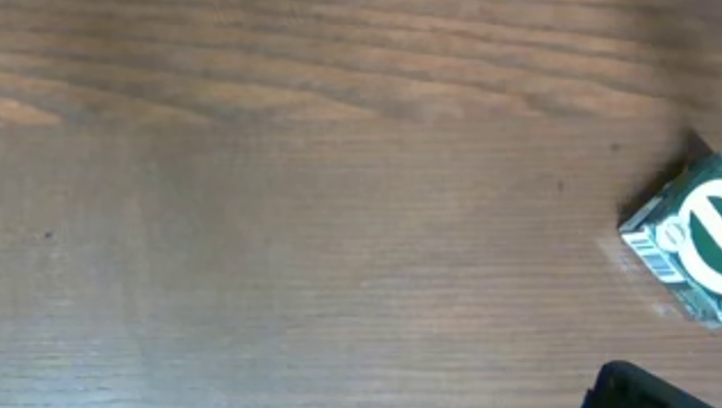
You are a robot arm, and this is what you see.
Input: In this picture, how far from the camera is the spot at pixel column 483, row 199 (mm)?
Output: The depth is 401 millimeters.
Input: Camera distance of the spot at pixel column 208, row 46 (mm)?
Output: The depth is 369 millimeters.
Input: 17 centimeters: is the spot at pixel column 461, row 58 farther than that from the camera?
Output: Yes.
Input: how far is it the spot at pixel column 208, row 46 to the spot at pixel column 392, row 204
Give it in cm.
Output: Approximately 12.4 centimeters.
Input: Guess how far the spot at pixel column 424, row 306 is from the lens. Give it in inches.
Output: The depth is 15.2 inches.
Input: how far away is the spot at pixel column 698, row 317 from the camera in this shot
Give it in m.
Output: Roughly 0.425 meters from the viewpoint.
